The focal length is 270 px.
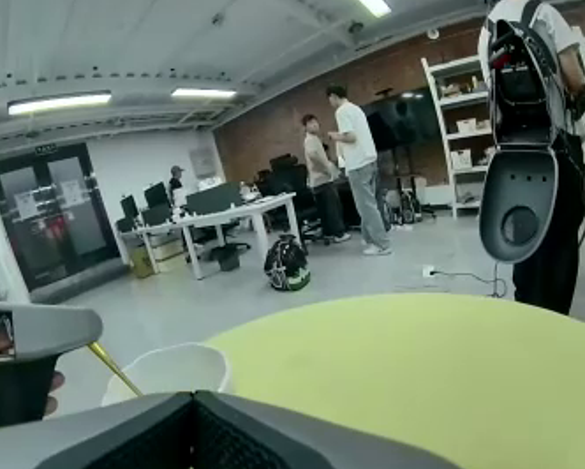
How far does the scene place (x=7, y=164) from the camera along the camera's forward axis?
250.2 centimetres

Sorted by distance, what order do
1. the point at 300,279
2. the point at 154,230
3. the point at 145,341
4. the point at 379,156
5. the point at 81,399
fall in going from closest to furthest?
the point at 81,399 < the point at 145,341 < the point at 300,279 < the point at 154,230 < the point at 379,156

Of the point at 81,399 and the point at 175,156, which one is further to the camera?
the point at 175,156

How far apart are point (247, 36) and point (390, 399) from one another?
4.040 meters

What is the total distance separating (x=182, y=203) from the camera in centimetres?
313.7

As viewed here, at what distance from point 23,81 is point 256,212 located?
302.4cm

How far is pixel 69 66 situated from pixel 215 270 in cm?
308.9

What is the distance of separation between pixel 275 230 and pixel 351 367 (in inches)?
145.17

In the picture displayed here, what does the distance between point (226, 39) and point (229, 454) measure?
402.3cm

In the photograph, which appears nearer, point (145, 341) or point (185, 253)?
point (145, 341)

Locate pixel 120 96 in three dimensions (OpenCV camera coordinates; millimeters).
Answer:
(-2267, -2084, 3061)

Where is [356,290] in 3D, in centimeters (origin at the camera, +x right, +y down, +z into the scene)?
(51.1, 42.2, 214.7)

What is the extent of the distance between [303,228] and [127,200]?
2.813 metres

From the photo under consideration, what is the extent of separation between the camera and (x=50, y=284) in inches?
113.76

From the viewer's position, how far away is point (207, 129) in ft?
16.998

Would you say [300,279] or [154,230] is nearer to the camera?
[300,279]

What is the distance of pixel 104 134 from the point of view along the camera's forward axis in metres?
3.742

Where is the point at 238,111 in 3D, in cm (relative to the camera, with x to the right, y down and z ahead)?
(-92.6, -240.4, 498.5)

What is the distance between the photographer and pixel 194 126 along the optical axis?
500.9 cm

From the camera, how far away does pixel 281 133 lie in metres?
4.832

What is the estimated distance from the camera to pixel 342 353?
13.18 inches

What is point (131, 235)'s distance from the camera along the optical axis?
379.6 centimetres

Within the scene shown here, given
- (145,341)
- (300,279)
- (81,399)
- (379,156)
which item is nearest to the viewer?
(81,399)
